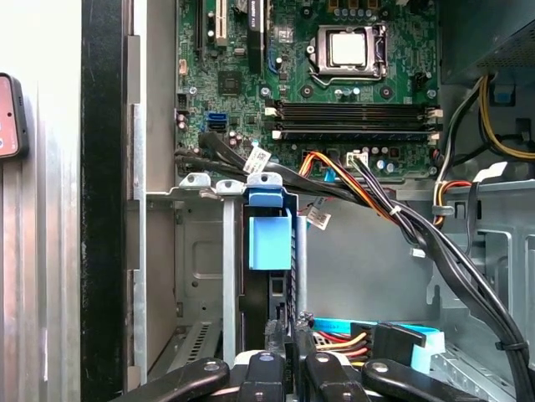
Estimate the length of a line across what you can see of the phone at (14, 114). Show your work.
Real size ~ 7.2 cm
Opposite edges: (14, 79), (14, 157)
Apparent size = 157 - 79 = 78 px
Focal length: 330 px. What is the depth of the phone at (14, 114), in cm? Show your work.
Distance from the camera = focal length * real size / apparent size = 330 * 7.2 / 78 = 30.5 cm
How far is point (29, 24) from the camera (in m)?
0.314
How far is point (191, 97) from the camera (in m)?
0.301
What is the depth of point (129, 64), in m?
0.149
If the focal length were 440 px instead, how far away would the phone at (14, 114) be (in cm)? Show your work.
Distance from the camera = focal length * real size / apparent size = 440 * 7.2 / 78 = 40.6 cm
